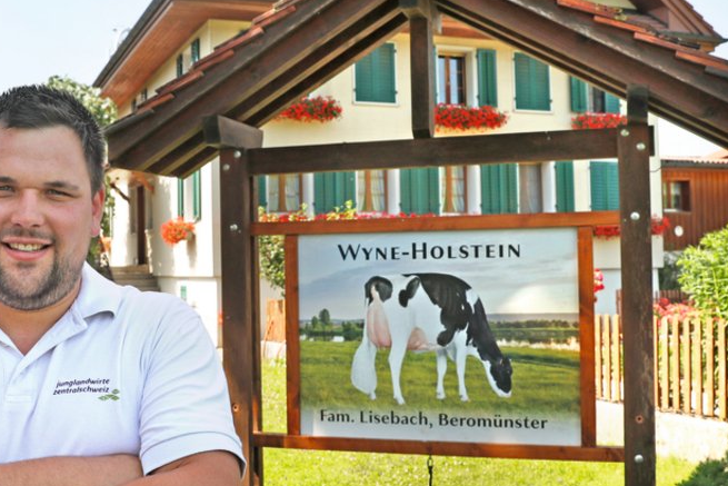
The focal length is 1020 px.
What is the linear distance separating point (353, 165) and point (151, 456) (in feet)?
11.0

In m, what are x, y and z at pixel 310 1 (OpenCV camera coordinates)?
(-0.28, -1.24, 5.26)

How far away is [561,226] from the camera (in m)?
5.02

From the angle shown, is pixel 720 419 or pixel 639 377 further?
pixel 720 419

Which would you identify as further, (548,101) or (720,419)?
(548,101)

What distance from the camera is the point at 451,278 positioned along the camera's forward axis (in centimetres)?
515

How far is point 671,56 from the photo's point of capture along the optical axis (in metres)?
4.85

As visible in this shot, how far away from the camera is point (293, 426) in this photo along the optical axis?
17.6ft

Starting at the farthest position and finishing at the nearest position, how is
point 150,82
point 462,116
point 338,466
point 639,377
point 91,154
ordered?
point 150,82
point 462,116
point 338,466
point 639,377
point 91,154

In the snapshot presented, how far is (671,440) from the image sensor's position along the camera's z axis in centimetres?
1100

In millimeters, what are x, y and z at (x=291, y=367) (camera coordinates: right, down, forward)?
(-380, 651, 5349)

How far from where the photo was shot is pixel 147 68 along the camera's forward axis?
79.4 ft

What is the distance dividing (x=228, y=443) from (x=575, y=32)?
3494 mm

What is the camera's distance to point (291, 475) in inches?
394

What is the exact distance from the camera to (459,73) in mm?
22878

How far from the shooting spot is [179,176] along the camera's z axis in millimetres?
5941

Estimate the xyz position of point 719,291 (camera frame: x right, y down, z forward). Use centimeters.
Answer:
(490, 67, 1460)

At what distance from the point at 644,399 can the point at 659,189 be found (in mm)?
21452

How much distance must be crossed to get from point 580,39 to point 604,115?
59.8 ft

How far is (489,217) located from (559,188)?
1798 centimetres

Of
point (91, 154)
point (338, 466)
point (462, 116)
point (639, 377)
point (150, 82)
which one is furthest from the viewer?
point (150, 82)

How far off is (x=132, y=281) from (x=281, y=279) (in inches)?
249

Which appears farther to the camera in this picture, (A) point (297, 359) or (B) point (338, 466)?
(B) point (338, 466)
